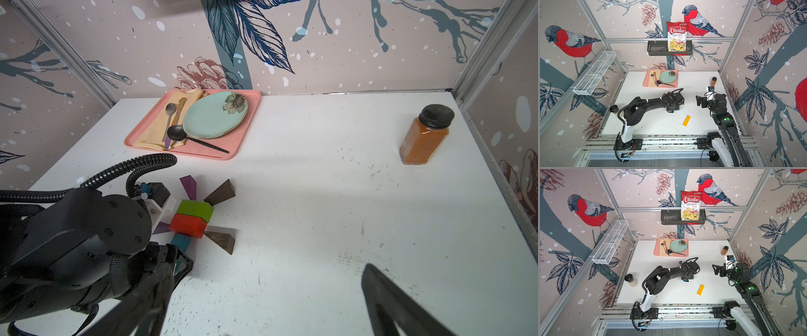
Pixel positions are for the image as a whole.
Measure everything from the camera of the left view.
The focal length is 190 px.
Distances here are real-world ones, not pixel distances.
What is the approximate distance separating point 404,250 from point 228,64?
614mm

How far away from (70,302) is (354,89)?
67.2cm

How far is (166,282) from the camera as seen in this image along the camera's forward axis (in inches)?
3.53

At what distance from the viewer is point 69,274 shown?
155 mm

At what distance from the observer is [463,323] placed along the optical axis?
0.24 m

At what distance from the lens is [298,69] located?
0.55 m

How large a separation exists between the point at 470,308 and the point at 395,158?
23.9 cm

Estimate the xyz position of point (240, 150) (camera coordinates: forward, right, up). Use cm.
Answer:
(48.2, -7.0, 3.7)

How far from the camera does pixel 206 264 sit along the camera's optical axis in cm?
33.6

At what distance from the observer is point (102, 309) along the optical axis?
32.4 centimetres

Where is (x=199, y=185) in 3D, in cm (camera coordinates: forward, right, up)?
(44.2, -16.0, -4.1)

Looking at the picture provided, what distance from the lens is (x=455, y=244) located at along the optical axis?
28.8 cm

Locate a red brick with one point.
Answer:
[186, 226]

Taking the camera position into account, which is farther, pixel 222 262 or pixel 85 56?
pixel 85 56

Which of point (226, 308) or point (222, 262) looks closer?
point (226, 308)

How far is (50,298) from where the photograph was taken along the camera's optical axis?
0.16 m

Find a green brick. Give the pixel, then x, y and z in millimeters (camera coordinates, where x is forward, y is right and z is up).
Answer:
(195, 210), at (370, -142, -80)

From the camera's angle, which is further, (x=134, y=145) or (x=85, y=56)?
(x=85, y=56)

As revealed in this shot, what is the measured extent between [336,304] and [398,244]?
134mm
